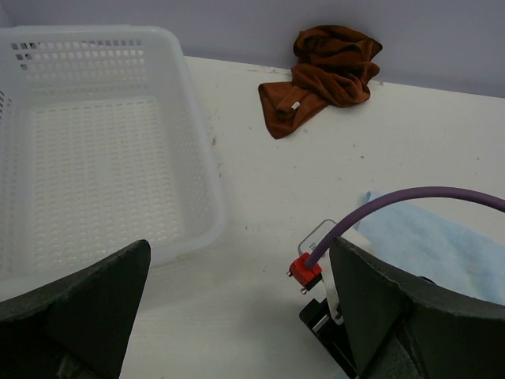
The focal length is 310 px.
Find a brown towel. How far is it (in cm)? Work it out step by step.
Pixel: (334, 71)
Opposite edges: (300, 32), (331, 103)
Size in pixels = √((331 - 300)² + (103 - 32)²) = 77 px
Real size ≈ 14.0 cm
Distance from the camera = focal length × real size / size in pixels = 310 × 14.0 / 77 = 56.4 cm
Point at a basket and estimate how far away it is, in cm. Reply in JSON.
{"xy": [107, 167], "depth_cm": 43.2}
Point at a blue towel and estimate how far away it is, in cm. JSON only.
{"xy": [411, 238], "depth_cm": 46.6}
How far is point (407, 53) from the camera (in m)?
0.620
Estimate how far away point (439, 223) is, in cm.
48.9
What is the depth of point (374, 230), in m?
0.463
